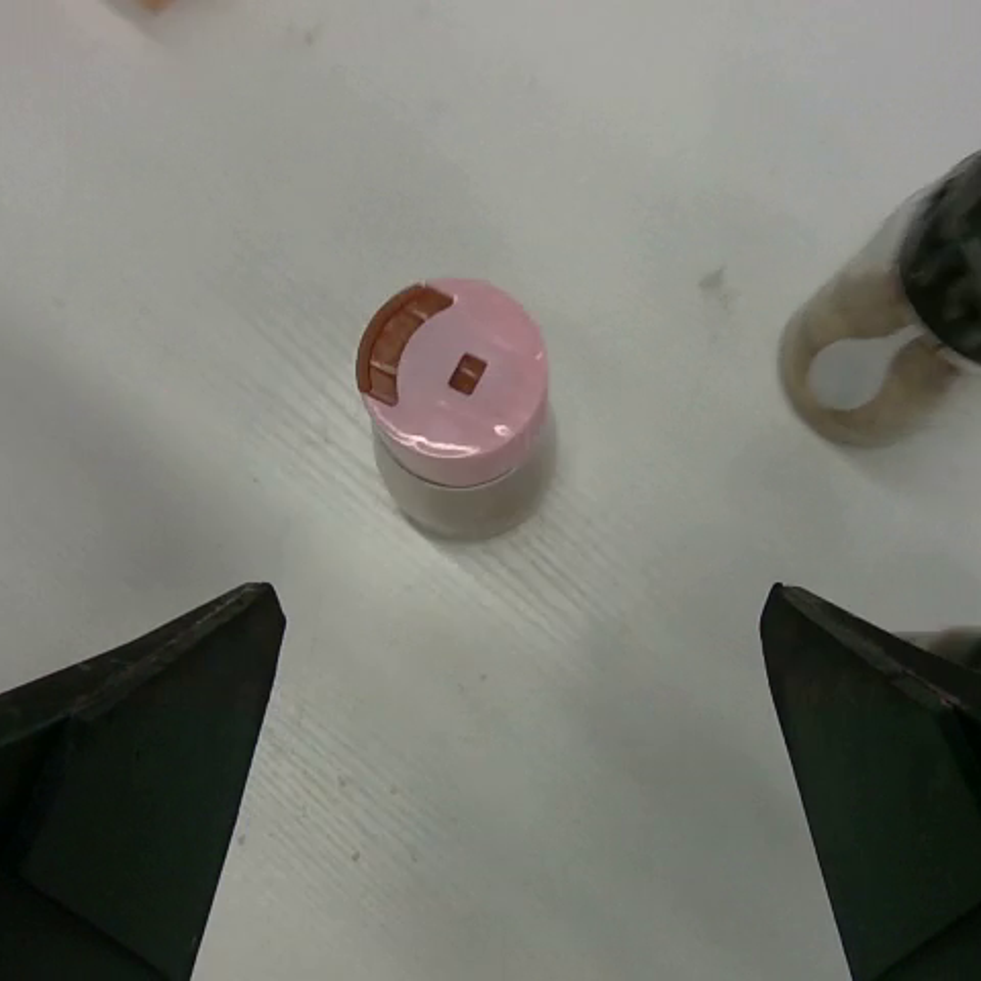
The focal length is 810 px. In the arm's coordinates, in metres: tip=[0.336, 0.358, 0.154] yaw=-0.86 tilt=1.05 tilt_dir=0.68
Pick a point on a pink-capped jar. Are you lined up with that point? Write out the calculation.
Pink-capped jar: at (452, 377)
Where the gripper would land if lowered straight down: (504, 622)
Gap right in the picture: about -0.014 m
Gap up in the picture: about 0.053 m
Picture right, in the arm's axes = (cos(yaw), sin(yaw)) = (cos(-0.86), sin(-0.86)) = (0.652, -0.758)
Picture up, in the arm's axes = (-sin(yaw), cos(yaw)) = (0.758, 0.652)
Move = gap right * picture right + gap up * picture up = -0.014 * (0.652, -0.758) + 0.053 * (0.758, 0.652) = (0.031, 0.045) m
Target = tip + move = (0.336, 0.358) + (0.031, 0.045) = (0.367, 0.403) m
Length of the move = sqrt(0.031^2 + 0.045^2) = 0.055 m
Lined up (within 0.02 m)? 0.055 >= 0.02, so no
